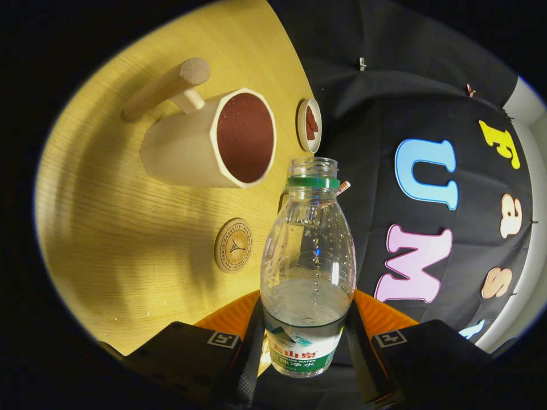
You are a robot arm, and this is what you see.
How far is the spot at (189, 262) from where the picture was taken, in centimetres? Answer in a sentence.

From the lens, the spot at (189, 262) is about 19 cm away.

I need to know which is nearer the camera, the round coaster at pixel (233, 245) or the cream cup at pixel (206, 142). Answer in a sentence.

In the comparison between the round coaster at pixel (233, 245) and the cream cup at pixel (206, 142), the closer to the camera is the cream cup.

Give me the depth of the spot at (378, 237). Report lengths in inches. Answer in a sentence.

Seen from the camera, the spot at (378, 237) lies at a depth of 22 in.

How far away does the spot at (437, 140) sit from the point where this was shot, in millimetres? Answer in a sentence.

The spot at (437, 140) is at a depth of 516 mm.

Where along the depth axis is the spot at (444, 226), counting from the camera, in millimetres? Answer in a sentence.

The distance from the camera to the spot at (444, 226) is 468 mm.

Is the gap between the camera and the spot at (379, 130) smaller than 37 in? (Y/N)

Y

